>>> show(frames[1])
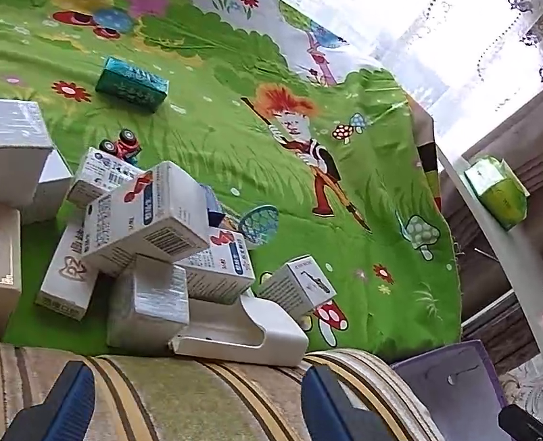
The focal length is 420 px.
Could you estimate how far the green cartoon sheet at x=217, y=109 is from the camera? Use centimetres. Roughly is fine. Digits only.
51

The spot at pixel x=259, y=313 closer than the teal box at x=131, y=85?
Yes.

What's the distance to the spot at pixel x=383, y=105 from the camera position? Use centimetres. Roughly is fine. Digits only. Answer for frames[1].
67

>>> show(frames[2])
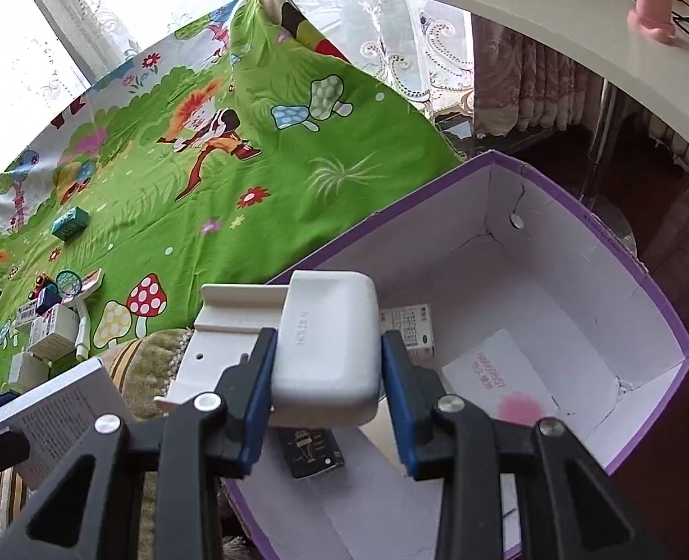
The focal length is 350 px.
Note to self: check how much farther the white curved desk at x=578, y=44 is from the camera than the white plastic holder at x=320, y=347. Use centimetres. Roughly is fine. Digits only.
8

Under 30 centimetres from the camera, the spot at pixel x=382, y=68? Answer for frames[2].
No.

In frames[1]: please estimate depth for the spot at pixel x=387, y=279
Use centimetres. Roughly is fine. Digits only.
50

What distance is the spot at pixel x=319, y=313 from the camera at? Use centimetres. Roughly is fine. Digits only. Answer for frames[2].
12

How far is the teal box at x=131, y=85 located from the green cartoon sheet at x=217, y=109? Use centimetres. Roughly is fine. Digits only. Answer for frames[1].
15

